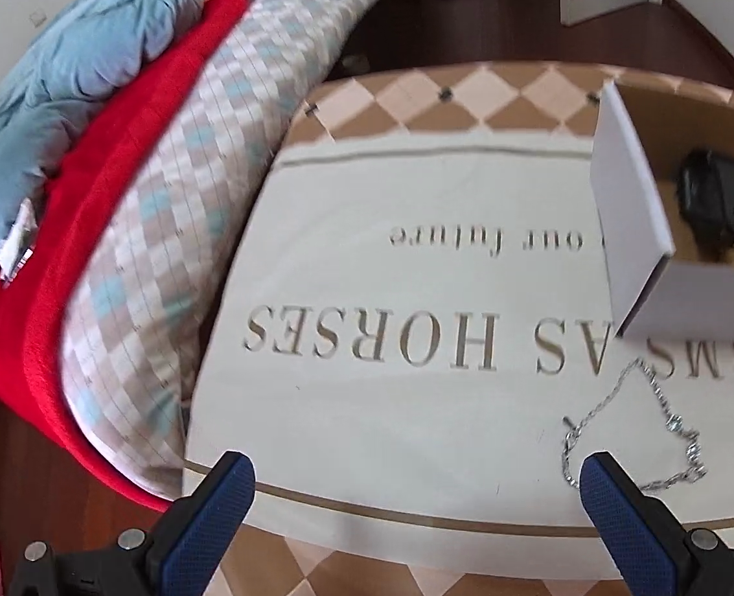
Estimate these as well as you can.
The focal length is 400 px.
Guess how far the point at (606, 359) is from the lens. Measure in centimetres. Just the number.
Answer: 16
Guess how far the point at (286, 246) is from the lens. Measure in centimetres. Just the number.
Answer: 26
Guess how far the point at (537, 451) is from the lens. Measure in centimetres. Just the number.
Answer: 16
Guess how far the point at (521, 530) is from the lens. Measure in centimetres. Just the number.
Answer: 14
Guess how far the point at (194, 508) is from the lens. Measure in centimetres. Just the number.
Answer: 8
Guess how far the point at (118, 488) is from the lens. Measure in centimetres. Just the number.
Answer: 30
